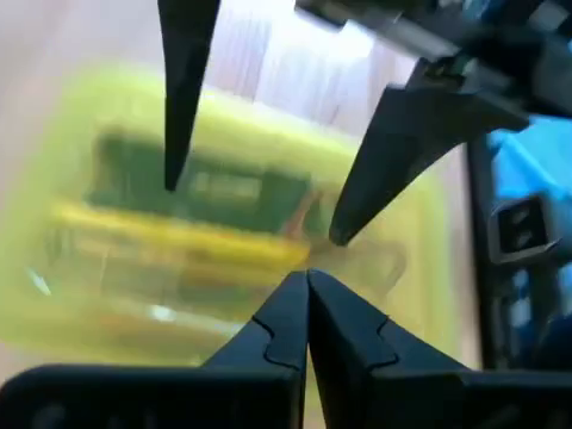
> Which is nearest the camera out of pixel 62,19 and pixel 94,246?
pixel 94,246
> please estimate depth for pixel 95,105
In millimetres, please.
227
> How much depth separates pixel 371,168 from pixel 213,294? In millimetres, please.
42
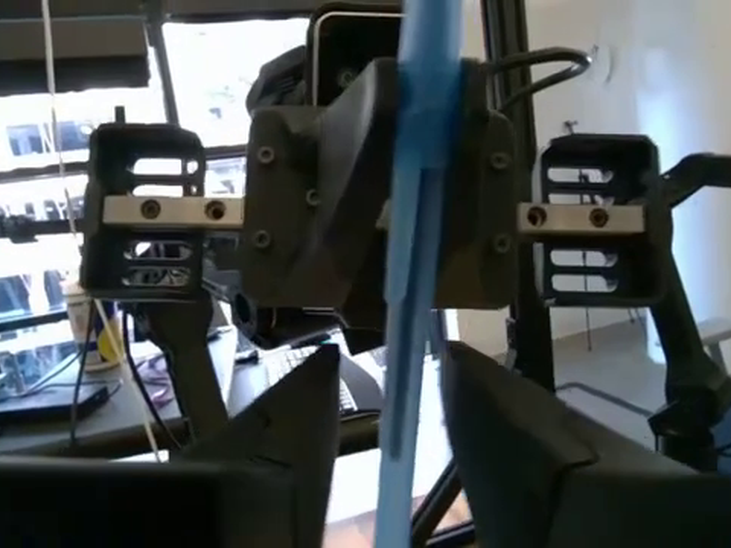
> Which is nearest the camera out of pixel 715,300 and pixel 427,82?
pixel 427,82
> please estimate depth for pixel 635,25
In millimetres, please.
2888
> How much depth separates pixel 98,420 from pixel 9,335? In millimetres, please.
2069
